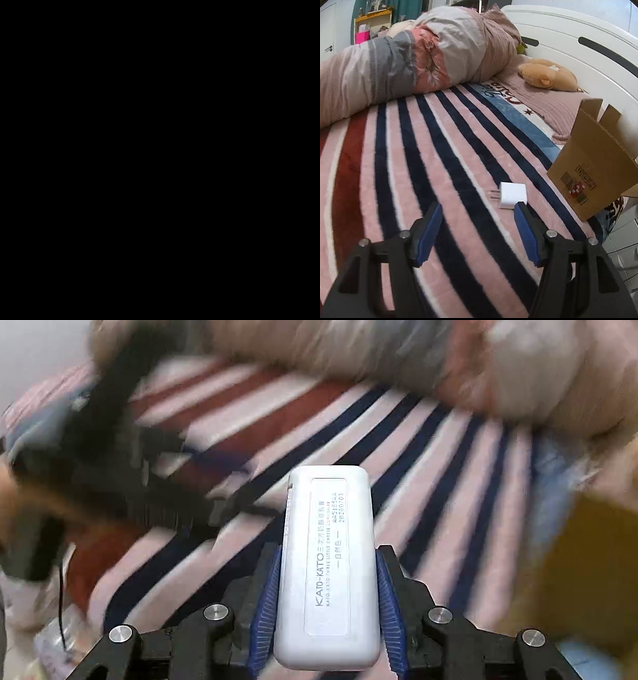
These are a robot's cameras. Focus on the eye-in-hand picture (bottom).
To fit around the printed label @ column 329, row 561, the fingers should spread 0.6 in.
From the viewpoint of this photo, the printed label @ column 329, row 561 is 4.3 in away.
